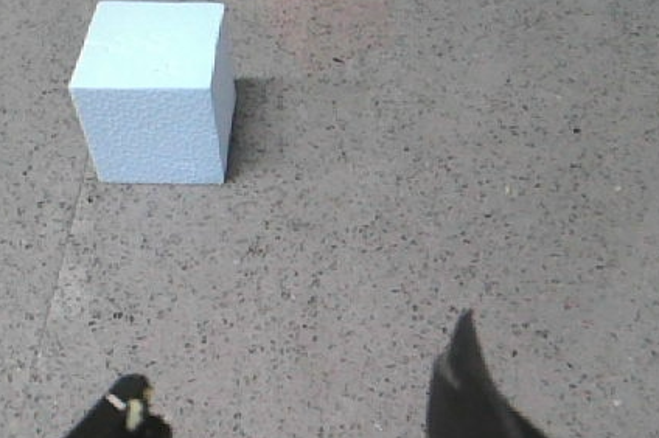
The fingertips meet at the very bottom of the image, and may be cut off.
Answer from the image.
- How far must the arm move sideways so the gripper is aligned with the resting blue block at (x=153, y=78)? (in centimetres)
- 5.7 cm left
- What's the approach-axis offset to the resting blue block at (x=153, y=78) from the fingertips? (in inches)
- approx. 8.7 in
